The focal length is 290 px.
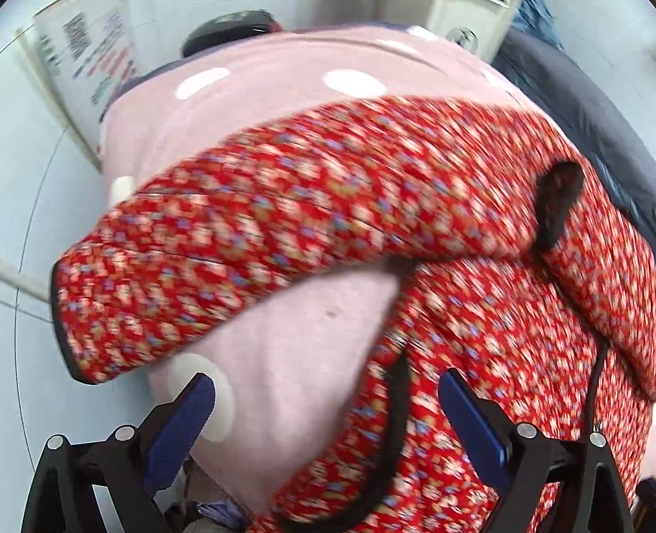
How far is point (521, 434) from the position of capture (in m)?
0.06

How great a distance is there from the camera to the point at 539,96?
747 mm

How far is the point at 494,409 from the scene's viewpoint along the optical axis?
0.251 ft

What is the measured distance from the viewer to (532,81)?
2.420ft

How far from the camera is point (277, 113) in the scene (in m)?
0.29

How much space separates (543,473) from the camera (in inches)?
1.61

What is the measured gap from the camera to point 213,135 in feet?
0.90
